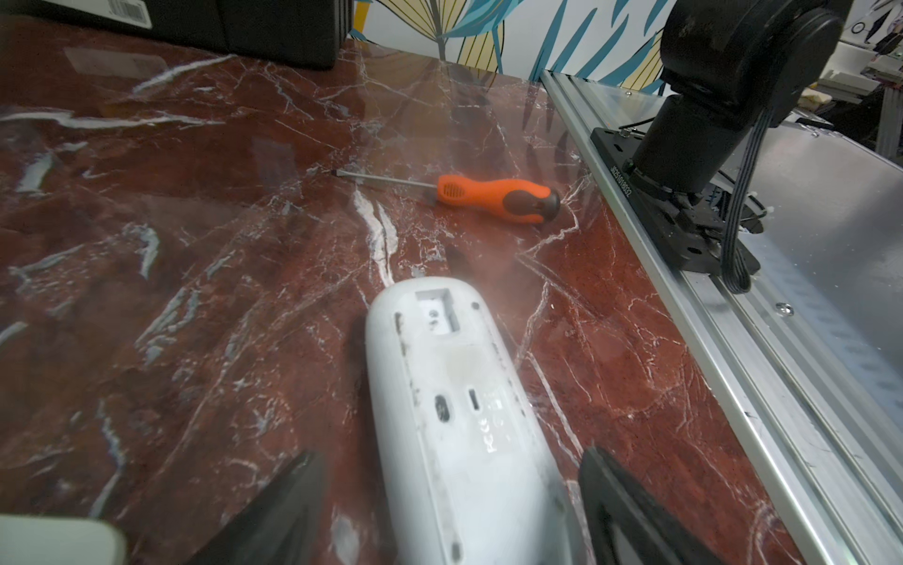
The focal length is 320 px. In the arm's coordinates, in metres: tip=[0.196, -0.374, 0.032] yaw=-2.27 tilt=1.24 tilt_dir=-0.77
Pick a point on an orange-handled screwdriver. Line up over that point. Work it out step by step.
Orange-handled screwdriver: at (515, 201)
Going straight down, the gripper lands at: (451, 458)
Offset right in the image ≈ 0.045 m
Offset up in the image ≈ 0.150 m
Image right, in the arm's axes = (cos(yaw), sin(yaw)) = (cos(-2.27), sin(-2.27)) = (-0.644, -0.765)
Image up, in the arm's axes = (-sin(yaw), cos(yaw)) = (0.765, -0.644)
Move = offset right × image right + offset up × image up = 0.045 × (-0.644, -0.765) + 0.150 × (0.765, -0.644) = (0.086, -0.131) m
Target = tip + move = (0.196, -0.374) + (0.086, -0.131) = (0.282, -0.505) m
Distance to move = √(0.086² + (-0.131)²) = 0.157 m
Already lined up (within 0.02 m)? 0.157 ≥ 0.02, so no
